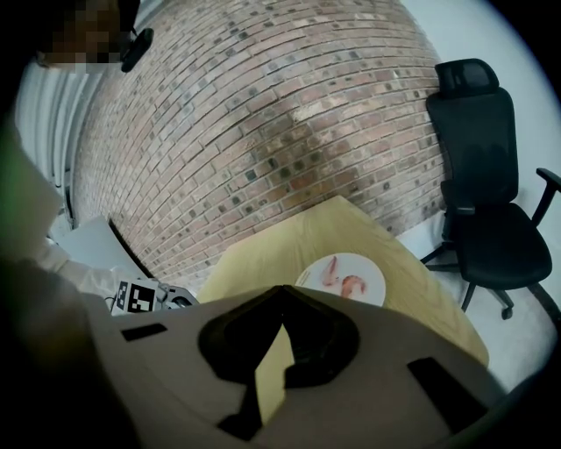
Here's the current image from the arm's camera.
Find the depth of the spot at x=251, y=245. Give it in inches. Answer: 21 inches
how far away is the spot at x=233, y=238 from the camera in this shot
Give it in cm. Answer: 66 centimetres
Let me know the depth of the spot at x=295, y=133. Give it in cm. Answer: 45 centimetres
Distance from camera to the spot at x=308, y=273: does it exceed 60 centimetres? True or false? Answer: False
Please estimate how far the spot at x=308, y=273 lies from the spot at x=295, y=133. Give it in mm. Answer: 482 millimetres
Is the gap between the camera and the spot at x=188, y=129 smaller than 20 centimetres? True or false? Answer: False
